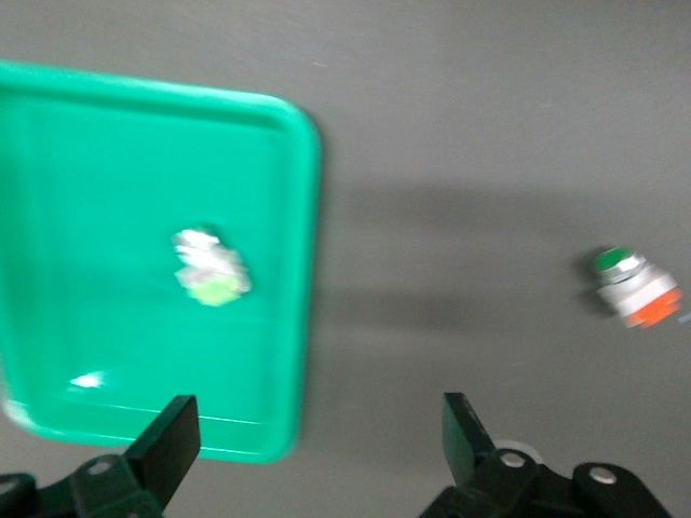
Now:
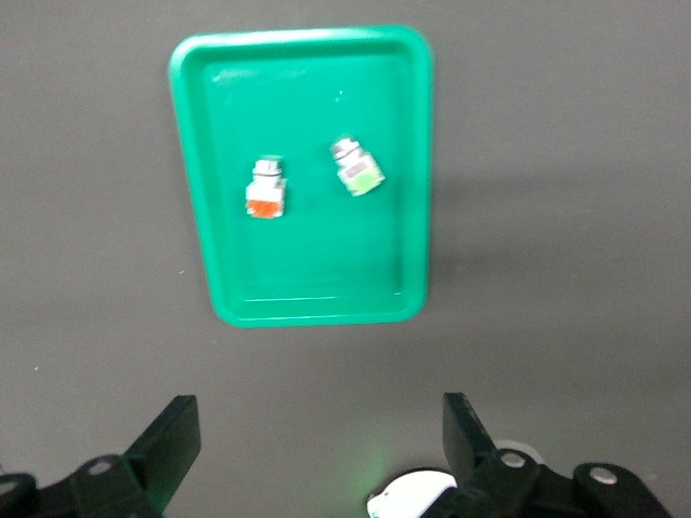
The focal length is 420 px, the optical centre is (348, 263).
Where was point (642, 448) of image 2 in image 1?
out of view
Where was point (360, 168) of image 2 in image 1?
[211, 274]
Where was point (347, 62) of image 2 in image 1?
[212, 128]
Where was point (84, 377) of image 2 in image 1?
out of view
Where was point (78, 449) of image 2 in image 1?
out of view
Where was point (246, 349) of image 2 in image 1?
[65, 455]
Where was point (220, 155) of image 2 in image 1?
[36, 218]
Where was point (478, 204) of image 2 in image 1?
[377, 335]
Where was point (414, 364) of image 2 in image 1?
[280, 505]
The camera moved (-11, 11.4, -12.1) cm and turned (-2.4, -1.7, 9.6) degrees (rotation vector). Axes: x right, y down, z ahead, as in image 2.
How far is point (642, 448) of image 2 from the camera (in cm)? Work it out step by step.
Match in image 1: out of view, so can't triangulate
Depth ≈ 65.4 cm
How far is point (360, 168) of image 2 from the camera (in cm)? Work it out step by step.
Match in image 1: (211, 274)
Lens distortion: small
Corrected for the turn = (211, 274) rotated by (2.4, 1.7, -9.6) degrees = (227, 278)
Parallax in x = 227 − 360 = -133 px
Pixels from centre = 227 − 348 = -121 px
Depth = (focal length × move right − pixels from centre × move ahead) ÷ parallax = (420 × (-11) − (-121) × (-12.1)) ÷ (-133) = (-4620 − 1464.1) ÷ (-133) = -6084.1 ÷ (-133) = 45.7 cm
